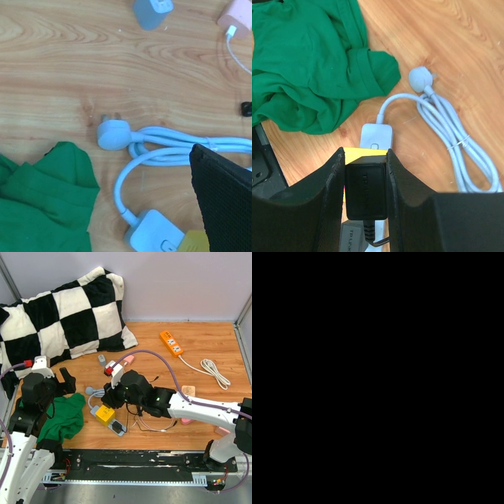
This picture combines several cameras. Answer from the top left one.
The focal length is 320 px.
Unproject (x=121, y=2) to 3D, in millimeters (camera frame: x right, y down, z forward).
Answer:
(-6, -160, 409)

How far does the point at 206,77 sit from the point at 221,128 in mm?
68

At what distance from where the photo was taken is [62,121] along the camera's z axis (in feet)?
1.146

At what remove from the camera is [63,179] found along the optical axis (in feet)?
0.993

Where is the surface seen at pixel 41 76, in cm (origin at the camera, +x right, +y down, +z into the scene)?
(-9.6, -5.6, 35.3)

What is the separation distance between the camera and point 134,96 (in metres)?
0.385

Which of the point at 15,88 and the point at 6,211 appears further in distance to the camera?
the point at 15,88

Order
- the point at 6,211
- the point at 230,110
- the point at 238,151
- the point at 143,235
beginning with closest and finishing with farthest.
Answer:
the point at 6,211, the point at 143,235, the point at 238,151, the point at 230,110

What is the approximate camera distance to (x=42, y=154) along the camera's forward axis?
1.096 ft

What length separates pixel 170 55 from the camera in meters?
0.414

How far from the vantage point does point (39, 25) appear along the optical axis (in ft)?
1.197

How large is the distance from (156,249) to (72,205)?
9.4 cm

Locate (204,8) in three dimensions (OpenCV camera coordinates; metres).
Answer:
(0.108, -0.163, 0.450)

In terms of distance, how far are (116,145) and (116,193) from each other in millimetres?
50

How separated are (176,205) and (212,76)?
0.173m

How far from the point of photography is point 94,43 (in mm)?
383

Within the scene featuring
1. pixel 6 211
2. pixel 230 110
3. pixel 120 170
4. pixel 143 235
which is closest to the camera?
pixel 6 211

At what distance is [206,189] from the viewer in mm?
132

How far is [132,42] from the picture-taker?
1.316ft

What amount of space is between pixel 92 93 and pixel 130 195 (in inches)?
4.74

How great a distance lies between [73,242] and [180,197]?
0.454 ft

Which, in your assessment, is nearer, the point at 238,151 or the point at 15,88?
the point at 15,88

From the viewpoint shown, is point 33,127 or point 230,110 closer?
point 33,127
